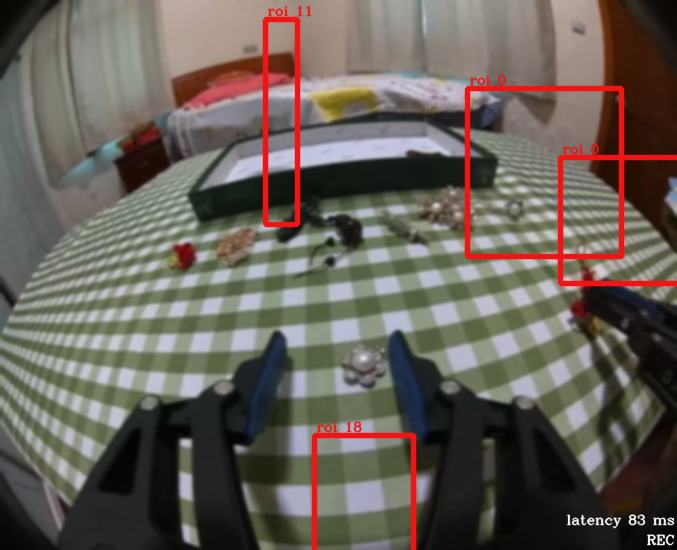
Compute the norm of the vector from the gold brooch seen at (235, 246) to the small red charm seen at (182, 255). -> Roughly 1.9 in.
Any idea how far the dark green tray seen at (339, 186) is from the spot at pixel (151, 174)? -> Roughly 84.4 in.
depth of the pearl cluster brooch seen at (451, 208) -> Roughly 7.7 in.
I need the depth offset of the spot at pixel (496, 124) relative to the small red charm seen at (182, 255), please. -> Roughly 43.5 in.
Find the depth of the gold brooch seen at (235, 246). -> Roughly 7.8 in.
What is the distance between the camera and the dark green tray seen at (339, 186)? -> Roughly 9.4 in.
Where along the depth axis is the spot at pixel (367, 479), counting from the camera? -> Roughly 3.2 in.
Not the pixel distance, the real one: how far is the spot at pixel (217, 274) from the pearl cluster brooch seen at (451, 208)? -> Roughly 7.5 in.
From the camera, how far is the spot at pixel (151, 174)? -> Roughly 62.4 in.
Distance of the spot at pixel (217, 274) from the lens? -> Roughly 7.1 in.
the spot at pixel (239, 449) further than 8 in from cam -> No.
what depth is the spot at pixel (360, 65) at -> Roughly 65.6 in.
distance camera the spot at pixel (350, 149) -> Roughly 13.8 in.
